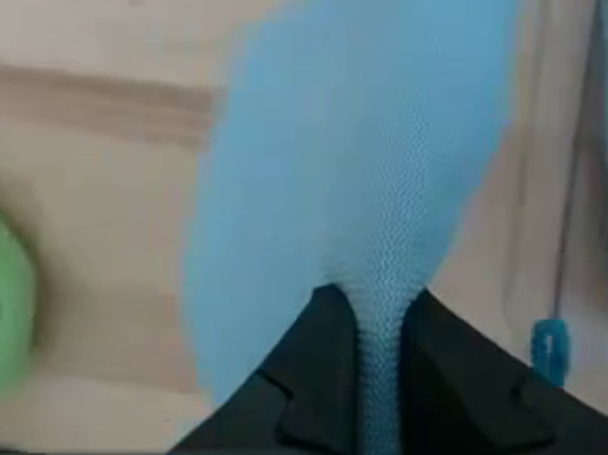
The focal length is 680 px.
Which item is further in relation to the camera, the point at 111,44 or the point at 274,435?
the point at 111,44

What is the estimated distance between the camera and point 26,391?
0.32 metres

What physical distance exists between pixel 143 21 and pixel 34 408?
18.5 cm

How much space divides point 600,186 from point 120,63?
20.7 cm

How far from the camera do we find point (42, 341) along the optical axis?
0.31 m

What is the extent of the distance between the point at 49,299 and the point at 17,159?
6.4cm

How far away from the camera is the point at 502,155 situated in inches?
11.09

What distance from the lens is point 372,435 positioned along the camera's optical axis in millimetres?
92

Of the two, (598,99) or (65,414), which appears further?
(65,414)

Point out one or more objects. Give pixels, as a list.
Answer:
- light blue towel (347,176)

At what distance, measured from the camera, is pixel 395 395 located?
92 mm

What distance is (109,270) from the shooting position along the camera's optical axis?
0.30 m

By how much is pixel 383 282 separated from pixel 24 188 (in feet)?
0.80

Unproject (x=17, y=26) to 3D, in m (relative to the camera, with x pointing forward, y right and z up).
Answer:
(0.278, -0.120, 0.084)

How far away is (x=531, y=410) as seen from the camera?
6.6cm

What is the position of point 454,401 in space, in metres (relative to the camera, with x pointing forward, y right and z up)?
(0.069, 0.015, -0.018)

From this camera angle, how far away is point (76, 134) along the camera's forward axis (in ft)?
0.94

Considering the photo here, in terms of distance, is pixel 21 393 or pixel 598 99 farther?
pixel 21 393
